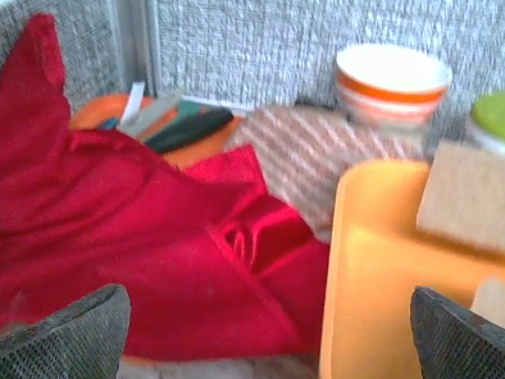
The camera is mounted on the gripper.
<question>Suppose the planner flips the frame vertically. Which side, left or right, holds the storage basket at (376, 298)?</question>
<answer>Right.</answer>
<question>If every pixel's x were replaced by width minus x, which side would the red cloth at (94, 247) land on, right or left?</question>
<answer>Right.</answer>
